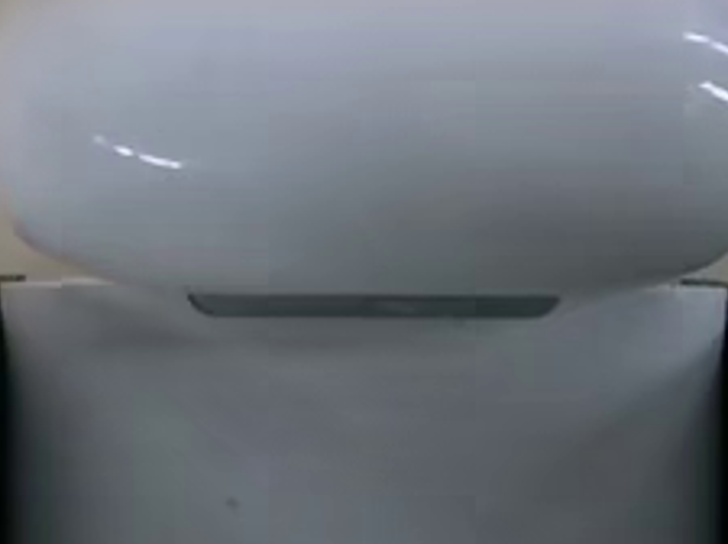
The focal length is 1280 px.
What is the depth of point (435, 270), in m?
0.074
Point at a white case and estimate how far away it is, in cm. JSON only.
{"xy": [373, 108], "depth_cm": 7.1}
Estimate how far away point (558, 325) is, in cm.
8.2
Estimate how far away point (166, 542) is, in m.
0.084
